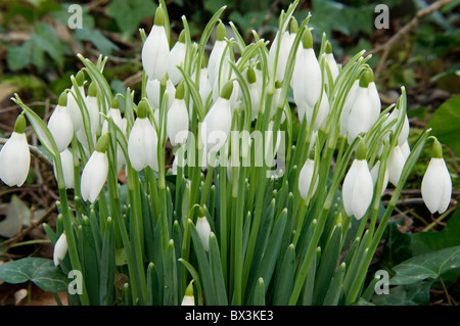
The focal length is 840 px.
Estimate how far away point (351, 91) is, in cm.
31.0
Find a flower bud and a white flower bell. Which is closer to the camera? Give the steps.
Flower bud: at (60, 249), depth: about 33.1 cm
White flower bell: at (307, 74), depth: about 29.2 cm
Compare the depths: 29.2 < 33.1
Answer: white flower bell
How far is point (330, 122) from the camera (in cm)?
31.6
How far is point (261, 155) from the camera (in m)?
0.312
